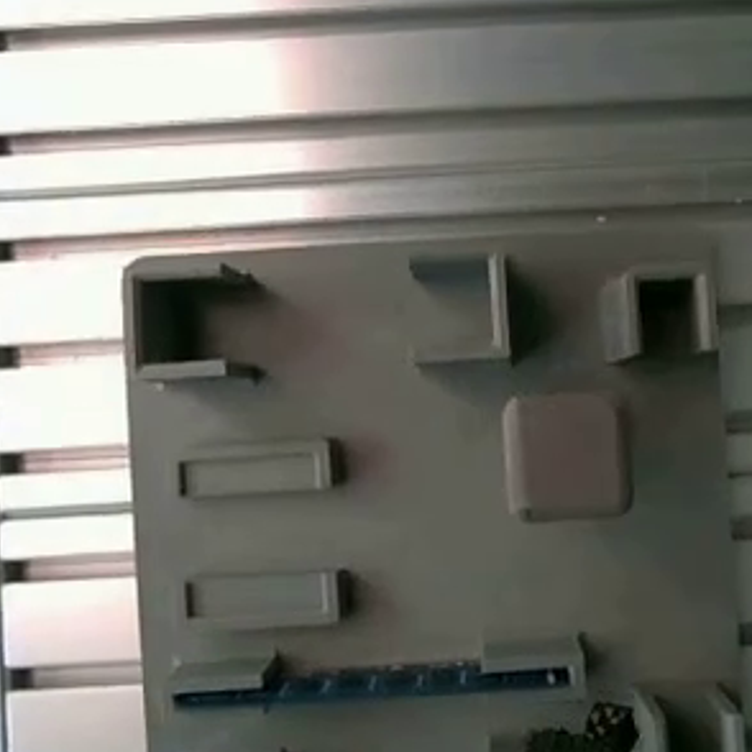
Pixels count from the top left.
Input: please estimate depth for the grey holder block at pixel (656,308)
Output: 36.0 centimetres
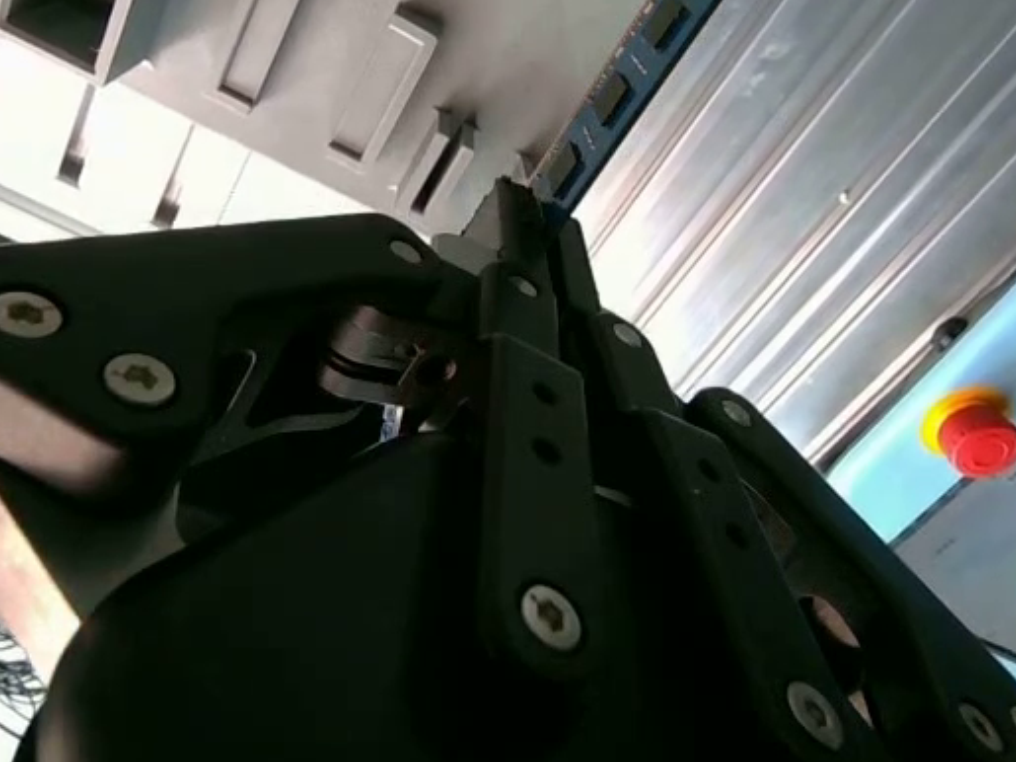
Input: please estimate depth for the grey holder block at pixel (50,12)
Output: 25.7 centimetres
